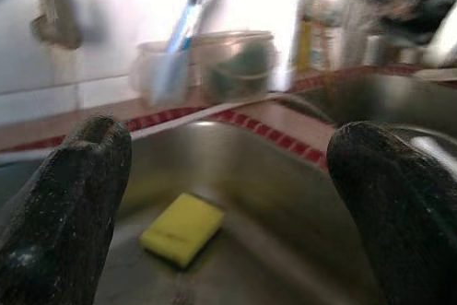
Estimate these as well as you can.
Tell me the width of the yellow sponge in the real world. ~3.7 inches
distance from camera to the yellow sponge? ~18.7 inches
